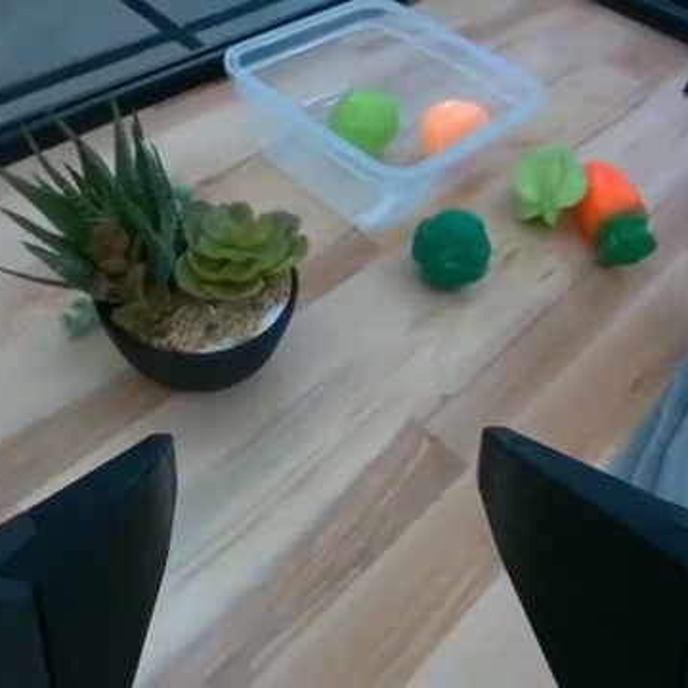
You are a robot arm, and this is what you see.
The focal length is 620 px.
A graduated filter darkens the photo progressively toward its top edge. Which of the round green toy fruit at (x=450, y=249) or the peach-coloured ball at (x=455, y=117) gets darkened more? the peach-coloured ball
Working up from the photo's lower edge, would the green ball at (x=365, y=123) be met sooner than the round green toy fruit at (x=450, y=249)? no
Suppose the image were accidentally flipped left-to-right. On which side of centre would the peach-coloured ball at (x=455, y=117) then be, right or left? left
